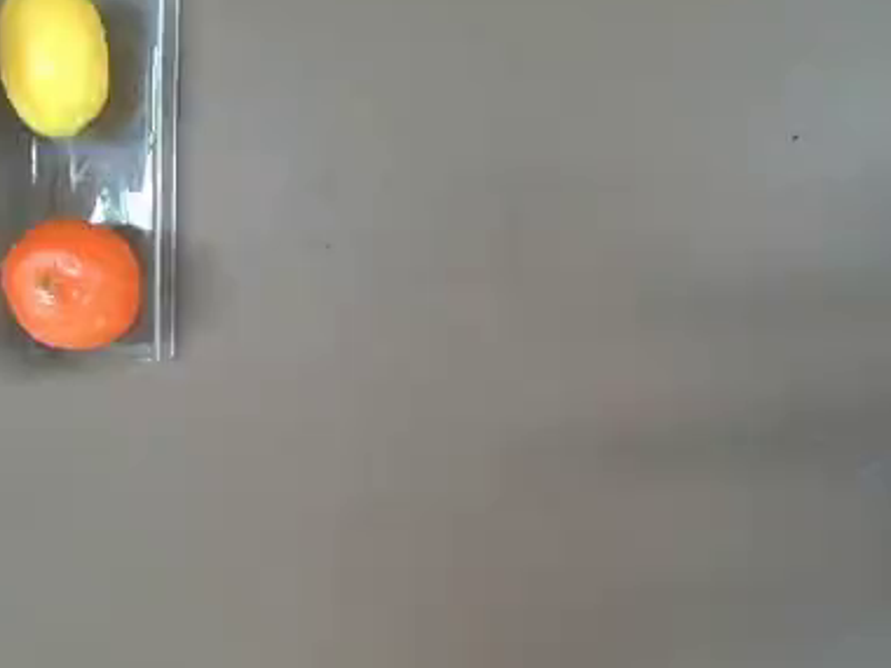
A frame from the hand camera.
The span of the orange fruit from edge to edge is 72 mm.
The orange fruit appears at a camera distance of 494 mm.
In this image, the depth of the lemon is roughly 468 mm.
